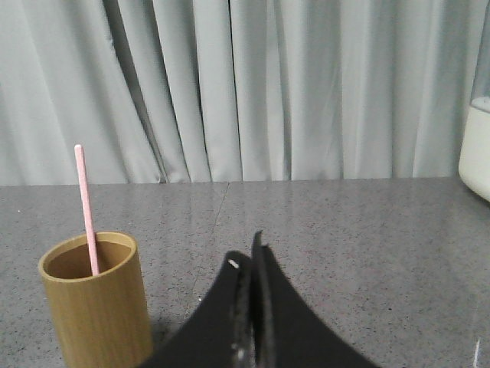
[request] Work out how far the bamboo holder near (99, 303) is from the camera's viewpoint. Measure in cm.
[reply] 30.8 cm
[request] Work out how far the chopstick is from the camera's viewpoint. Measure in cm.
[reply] 36.4 cm
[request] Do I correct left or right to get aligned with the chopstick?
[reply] Left
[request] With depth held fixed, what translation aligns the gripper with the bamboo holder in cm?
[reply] 12.1 cm to the left, 13.4 cm down
